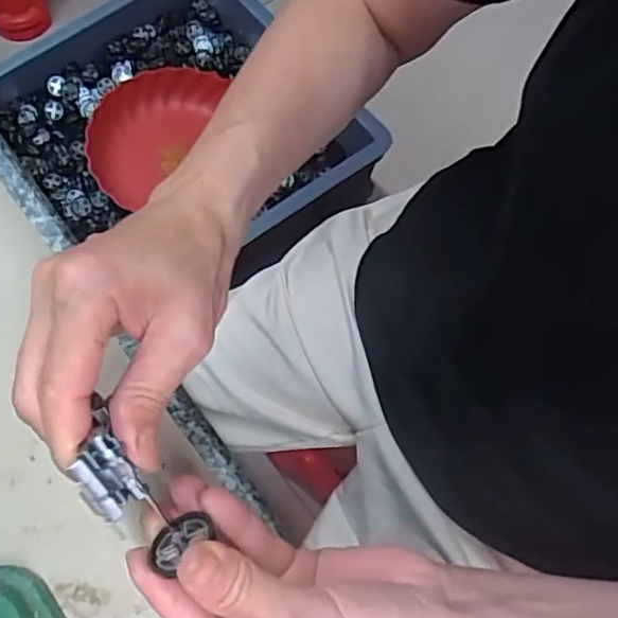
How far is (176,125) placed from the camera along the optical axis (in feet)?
2.92

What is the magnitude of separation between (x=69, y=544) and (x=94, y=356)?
0.12 m

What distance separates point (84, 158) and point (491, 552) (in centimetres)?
67.3

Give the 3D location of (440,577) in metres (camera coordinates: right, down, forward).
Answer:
(0.047, 0.100, 0.255)

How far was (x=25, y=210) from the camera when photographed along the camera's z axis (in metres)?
0.34

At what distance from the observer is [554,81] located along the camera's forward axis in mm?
377

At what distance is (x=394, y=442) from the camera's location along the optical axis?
0.48 meters

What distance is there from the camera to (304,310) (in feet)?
1.68

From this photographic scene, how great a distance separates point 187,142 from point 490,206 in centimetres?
57.7

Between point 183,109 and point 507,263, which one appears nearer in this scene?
point 507,263

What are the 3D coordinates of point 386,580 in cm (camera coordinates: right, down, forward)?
(2.7, 10.1, 25.0)

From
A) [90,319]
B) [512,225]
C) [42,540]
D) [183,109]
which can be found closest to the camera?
[90,319]

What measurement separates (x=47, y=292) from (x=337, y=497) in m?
0.44

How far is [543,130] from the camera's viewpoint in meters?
0.39

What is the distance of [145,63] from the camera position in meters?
0.90

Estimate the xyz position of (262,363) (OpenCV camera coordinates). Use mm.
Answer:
(-41, 44, 531)

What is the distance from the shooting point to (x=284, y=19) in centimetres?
35.0

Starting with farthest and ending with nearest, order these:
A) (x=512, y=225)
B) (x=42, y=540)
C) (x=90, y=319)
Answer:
(x=512, y=225) > (x=42, y=540) > (x=90, y=319)

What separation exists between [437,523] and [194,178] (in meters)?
0.31

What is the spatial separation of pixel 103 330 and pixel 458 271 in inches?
10.79

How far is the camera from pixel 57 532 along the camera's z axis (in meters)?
0.28

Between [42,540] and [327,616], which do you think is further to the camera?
[42,540]
